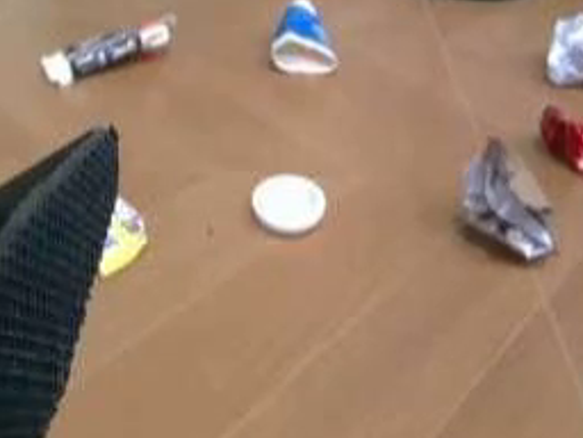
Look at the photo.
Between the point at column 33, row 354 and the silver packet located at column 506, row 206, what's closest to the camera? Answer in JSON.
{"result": "point at column 33, row 354"}
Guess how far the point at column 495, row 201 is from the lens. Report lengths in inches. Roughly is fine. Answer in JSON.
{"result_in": 36}
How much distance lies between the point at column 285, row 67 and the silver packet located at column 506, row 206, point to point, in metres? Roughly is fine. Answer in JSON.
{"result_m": 0.47}
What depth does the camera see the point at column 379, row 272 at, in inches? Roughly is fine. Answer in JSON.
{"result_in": 35}
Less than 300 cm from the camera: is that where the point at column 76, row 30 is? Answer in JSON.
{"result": true}
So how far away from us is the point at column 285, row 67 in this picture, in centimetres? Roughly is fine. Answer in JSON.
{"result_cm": 124}
